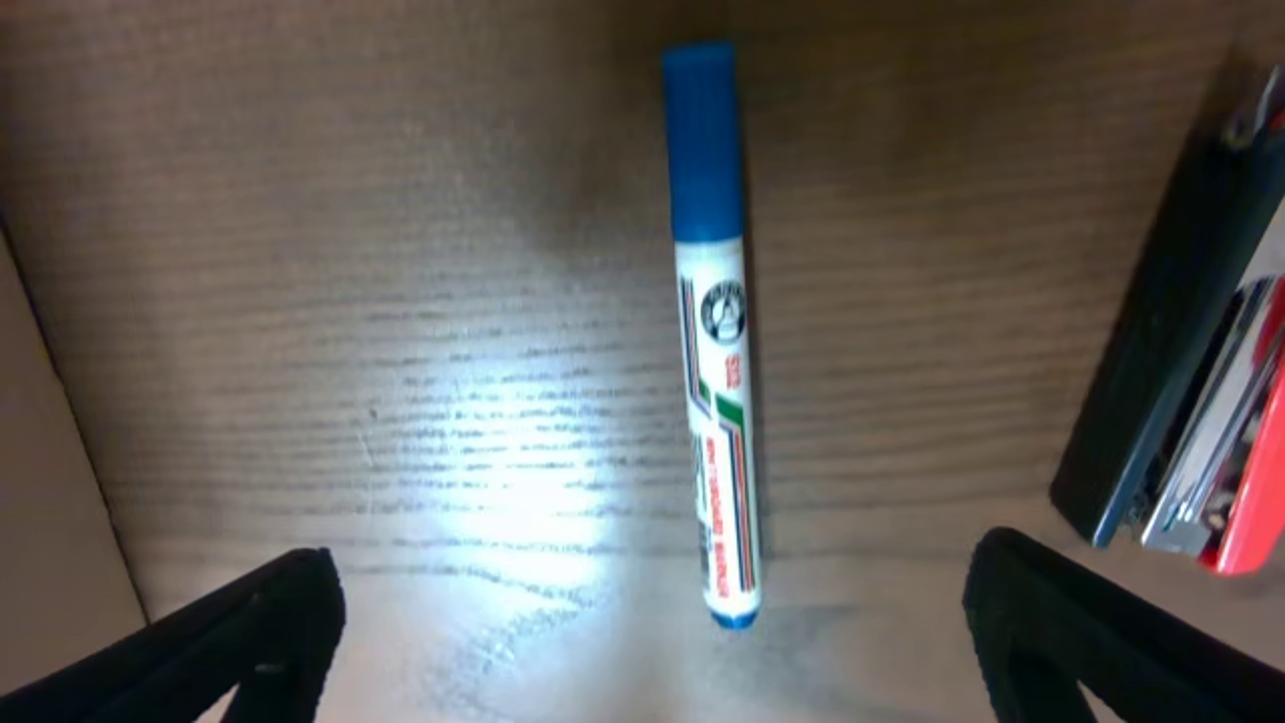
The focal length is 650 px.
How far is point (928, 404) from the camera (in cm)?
16.0
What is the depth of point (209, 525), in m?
0.18
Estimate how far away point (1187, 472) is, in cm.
14.4
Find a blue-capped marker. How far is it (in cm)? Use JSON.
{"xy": [707, 201], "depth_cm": 13.3}
